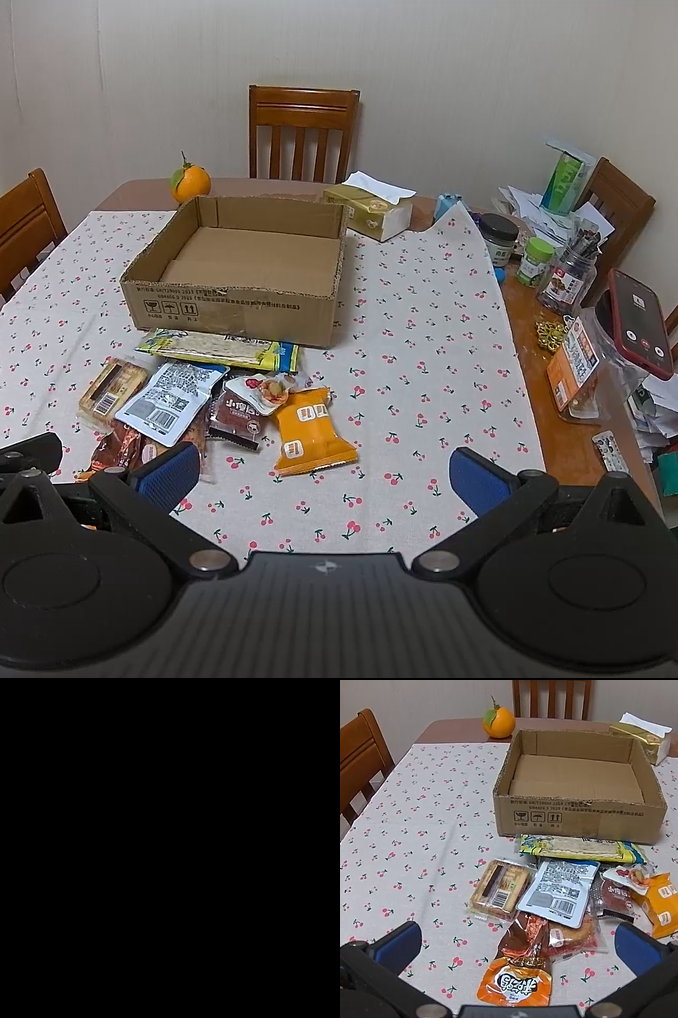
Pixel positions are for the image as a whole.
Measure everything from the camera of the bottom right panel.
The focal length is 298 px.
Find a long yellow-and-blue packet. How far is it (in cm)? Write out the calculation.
Position in the image: (581, 851)
Endpoints: (519, 844), (644, 855)
Size in the image = √((644 − 519)² + (855 − 844)²) = 125 px
Physical size ≈ 18.3 cm
Depth = focal length × physical size ÷ size in the image = 298 × 18.3 ÷ 125 = 43.6 cm
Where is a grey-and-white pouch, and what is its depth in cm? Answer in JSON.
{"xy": [560, 891], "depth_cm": 35.9}
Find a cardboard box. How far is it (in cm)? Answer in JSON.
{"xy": [579, 786], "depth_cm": 53.8}
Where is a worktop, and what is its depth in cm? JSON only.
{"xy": [403, 826], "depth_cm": 49.8}
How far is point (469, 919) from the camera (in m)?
0.371
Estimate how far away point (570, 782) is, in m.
0.545
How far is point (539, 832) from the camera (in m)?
0.452
